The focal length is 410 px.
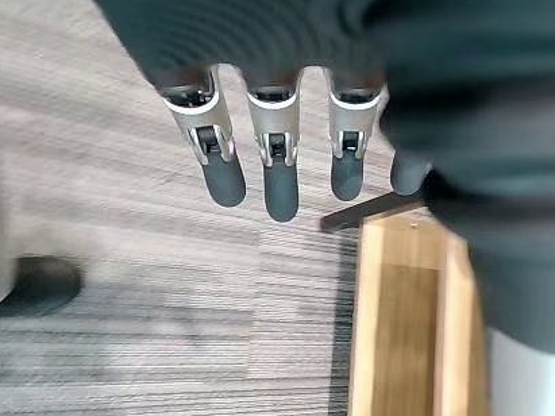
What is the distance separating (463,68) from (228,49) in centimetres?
5.1

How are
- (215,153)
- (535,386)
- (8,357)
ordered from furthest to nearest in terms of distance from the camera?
1. (8,357)
2. (215,153)
3. (535,386)

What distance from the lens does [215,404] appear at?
0.514 meters

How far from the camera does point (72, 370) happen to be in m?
0.469

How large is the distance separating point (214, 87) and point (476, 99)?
0.085m

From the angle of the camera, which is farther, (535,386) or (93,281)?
(93,281)

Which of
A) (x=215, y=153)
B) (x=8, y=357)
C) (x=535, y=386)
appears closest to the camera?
(x=535, y=386)

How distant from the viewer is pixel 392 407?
0.497m

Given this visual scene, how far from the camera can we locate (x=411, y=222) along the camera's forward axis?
51.1cm

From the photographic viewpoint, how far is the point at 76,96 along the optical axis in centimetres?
52.5

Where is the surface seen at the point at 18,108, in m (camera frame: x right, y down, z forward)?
(-0.285, -0.106, 0.502)

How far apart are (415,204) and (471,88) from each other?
0.394 meters

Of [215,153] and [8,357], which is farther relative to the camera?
[8,357]

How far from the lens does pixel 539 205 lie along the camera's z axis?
0.047m

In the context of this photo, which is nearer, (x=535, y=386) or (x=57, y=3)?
(x=535, y=386)

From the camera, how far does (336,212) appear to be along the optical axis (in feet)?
1.875

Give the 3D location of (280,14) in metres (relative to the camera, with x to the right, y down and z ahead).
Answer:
(0.001, -0.031, 0.071)

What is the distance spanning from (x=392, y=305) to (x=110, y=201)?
0.378 m

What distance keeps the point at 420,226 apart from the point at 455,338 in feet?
0.635

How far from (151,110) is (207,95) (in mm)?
460

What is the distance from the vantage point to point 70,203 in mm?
501

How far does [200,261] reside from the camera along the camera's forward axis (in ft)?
1.767

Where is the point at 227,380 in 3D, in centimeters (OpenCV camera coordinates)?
(-6.7, 22.9, 52.5)
